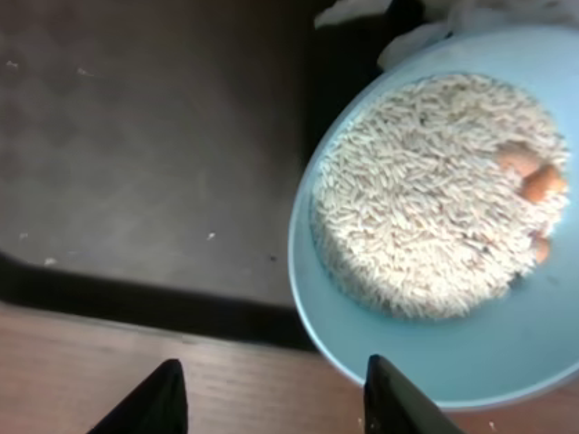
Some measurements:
Projected onto the approach axis, the distance from the fingertips to the light blue bowl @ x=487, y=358 comes to 61 mm.
Seen from the wrist camera, the light blue bowl is offset from the fingertips by 82 mm right.
